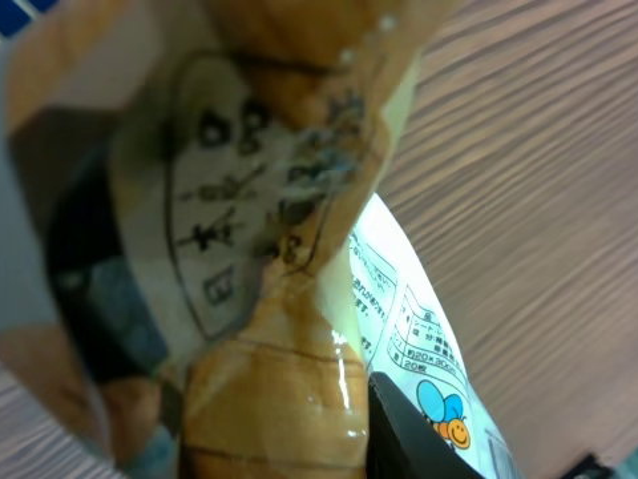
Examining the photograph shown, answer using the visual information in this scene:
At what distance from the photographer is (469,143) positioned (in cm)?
16.7

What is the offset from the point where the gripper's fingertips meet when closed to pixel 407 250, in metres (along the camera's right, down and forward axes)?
(0.035, -0.030, 0.066)

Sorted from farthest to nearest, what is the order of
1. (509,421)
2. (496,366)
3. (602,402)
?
1. (602,402)
2. (509,421)
3. (496,366)

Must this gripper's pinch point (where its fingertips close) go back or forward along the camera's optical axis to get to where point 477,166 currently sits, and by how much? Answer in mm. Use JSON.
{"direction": "forward", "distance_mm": 79}

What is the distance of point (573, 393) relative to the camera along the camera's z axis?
0.285 meters

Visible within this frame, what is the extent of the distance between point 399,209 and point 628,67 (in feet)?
0.416

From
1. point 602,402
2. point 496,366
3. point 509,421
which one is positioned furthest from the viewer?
point 602,402

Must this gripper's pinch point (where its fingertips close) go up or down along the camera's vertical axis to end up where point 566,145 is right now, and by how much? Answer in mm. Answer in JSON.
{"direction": "up", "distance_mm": 76}

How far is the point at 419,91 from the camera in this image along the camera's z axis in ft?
0.487

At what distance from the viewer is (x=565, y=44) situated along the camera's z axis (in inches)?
6.68

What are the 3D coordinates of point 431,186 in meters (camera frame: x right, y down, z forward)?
(0.043, -0.020, 0.167)

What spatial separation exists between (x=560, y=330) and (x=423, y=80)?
0.179 metres

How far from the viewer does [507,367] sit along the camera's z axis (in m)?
0.238

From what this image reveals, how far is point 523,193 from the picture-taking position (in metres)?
0.191

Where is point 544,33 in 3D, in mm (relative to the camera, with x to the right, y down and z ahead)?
(85, -78, 163)

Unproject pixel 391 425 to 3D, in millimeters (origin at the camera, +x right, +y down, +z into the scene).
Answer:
(12, 30, 70)

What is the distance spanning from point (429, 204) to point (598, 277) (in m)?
0.142

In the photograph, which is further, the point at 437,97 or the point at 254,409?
the point at 437,97

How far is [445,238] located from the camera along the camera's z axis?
18.1 cm

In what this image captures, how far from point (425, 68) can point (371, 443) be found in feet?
0.398

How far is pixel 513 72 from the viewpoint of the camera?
164 millimetres

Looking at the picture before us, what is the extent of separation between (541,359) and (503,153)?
0.140 metres

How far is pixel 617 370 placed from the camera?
0.301m

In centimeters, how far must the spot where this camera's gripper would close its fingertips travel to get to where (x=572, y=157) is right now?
17.1

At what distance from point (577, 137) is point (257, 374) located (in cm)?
19.1

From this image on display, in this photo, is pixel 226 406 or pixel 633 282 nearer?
pixel 226 406

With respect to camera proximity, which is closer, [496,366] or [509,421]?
[496,366]
